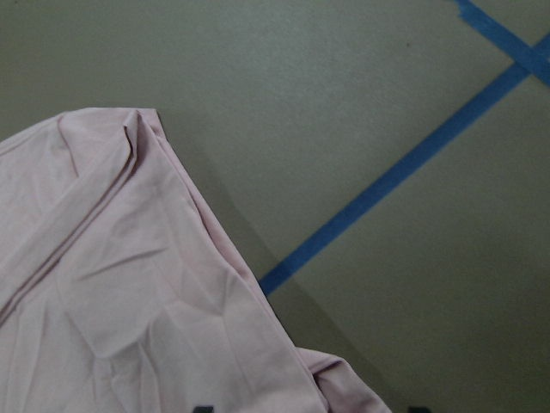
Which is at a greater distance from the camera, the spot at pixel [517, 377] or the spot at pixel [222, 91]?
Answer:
the spot at pixel [222, 91]
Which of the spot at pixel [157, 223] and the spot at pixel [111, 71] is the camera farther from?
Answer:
the spot at pixel [111, 71]
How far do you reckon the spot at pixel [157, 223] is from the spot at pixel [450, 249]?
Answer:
168 millimeters
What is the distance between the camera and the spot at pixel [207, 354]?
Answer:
218 millimeters
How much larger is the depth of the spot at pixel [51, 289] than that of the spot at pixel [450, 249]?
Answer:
69 millimeters
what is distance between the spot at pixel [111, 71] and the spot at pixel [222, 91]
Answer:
93 millimeters
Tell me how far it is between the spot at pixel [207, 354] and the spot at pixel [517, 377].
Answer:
152 millimeters
